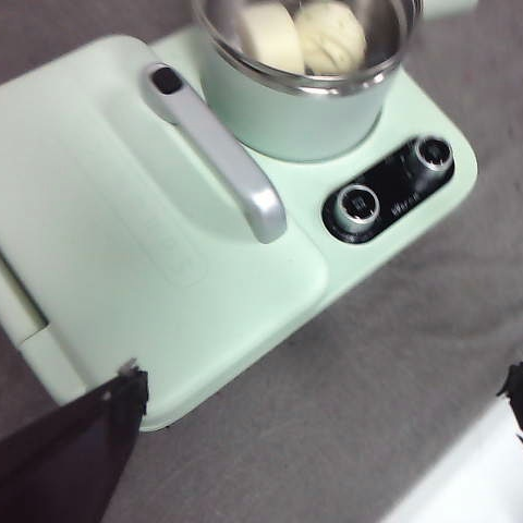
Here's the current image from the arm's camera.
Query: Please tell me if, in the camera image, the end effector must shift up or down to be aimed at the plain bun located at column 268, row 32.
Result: Up
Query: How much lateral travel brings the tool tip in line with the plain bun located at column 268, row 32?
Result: Left: 4.4 cm
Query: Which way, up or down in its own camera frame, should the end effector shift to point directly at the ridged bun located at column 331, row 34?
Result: Up
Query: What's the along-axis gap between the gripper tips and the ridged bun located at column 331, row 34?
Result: About 29.6 cm
